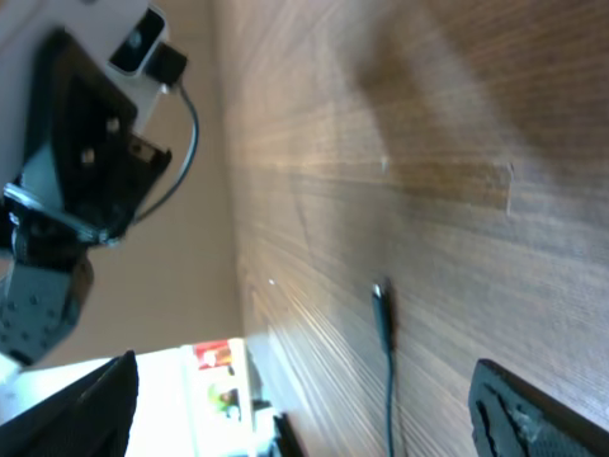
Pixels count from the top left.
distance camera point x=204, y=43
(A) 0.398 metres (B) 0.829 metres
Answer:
(B) 0.829 metres
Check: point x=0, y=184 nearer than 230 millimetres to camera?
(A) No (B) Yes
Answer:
(B) Yes
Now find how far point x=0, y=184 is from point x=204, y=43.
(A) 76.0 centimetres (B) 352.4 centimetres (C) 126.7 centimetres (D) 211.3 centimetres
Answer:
(A) 76.0 centimetres
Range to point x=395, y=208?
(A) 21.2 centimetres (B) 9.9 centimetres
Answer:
(A) 21.2 centimetres
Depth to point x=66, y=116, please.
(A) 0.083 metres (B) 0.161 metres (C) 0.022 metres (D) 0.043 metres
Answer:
(B) 0.161 metres
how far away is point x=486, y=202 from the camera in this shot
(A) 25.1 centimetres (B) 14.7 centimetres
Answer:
(B) 14.7 centimetres
